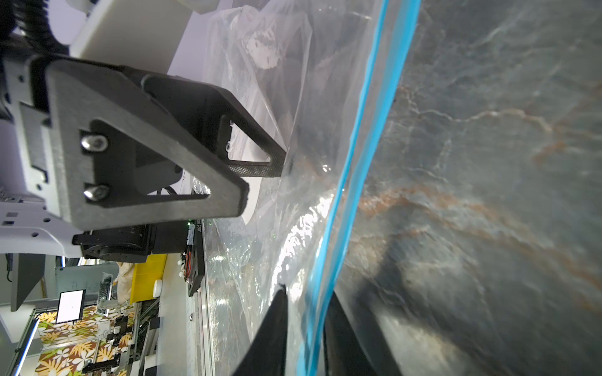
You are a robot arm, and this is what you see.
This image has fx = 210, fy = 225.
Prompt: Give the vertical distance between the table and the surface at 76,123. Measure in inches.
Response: 4.2 in

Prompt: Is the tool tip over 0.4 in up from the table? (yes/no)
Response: Yes

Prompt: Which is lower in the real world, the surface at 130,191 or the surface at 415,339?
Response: The surface at 415,339

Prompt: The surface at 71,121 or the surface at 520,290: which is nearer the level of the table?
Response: The surface at 520,290

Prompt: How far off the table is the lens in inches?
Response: 3.2 in

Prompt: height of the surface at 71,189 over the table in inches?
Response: 4.3 in

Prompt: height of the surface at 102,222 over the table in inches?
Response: 3.8 in

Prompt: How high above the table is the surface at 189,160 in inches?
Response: 2.7 in

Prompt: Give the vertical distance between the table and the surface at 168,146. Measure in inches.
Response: 3.1 in

